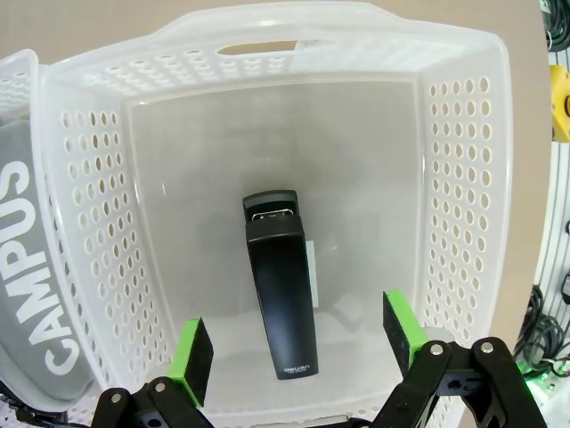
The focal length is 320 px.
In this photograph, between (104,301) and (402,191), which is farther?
(402,191)

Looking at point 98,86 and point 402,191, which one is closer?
point 98,86

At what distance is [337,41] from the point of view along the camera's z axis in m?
0.124

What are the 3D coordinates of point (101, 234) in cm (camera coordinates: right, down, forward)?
(-9.6, 0.8, 15.0)

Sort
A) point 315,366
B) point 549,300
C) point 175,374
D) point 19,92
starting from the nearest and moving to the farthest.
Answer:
point 175,374, point 19,92, point 315,366, point 549,300

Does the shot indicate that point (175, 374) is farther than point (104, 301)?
No

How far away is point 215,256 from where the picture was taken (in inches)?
8.01

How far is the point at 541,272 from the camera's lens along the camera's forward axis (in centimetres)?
39.9

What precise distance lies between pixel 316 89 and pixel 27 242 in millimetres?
205

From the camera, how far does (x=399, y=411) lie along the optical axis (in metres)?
0.069

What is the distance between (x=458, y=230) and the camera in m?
0.175

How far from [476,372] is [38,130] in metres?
0.188

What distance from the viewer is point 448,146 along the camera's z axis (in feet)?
0.560

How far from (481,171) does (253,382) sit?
22.0cm

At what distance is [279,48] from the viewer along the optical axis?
0.138 metres

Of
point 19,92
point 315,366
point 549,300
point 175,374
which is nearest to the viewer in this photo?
point 175,374

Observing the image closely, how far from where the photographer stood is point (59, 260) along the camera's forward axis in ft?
0.400

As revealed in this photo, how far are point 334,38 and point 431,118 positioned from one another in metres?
0.092

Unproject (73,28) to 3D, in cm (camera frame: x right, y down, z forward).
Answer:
(-14.1, -12.7, 15.5)

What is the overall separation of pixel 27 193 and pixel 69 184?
7.2 centimetres

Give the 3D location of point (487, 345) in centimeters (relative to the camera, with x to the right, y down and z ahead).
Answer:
(6.8, 4.3, 8.8)

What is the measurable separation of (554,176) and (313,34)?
44.9cm

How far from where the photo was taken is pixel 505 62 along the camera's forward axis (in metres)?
0.111
